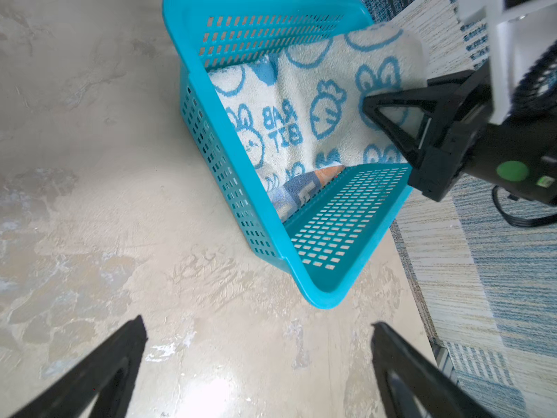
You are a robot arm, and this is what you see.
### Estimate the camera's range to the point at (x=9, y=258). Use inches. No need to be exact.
Roughly 6 inches.

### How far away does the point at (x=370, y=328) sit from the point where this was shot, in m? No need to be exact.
I'd estimate 0.40 meters.

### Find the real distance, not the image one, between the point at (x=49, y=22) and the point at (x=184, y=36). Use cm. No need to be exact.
Close to 15 centimeters.

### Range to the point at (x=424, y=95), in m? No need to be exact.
About 0.20 meters from the camera.

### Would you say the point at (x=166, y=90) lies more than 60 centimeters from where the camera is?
Nope

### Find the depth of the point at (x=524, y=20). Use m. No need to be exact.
About 0.14 meters.

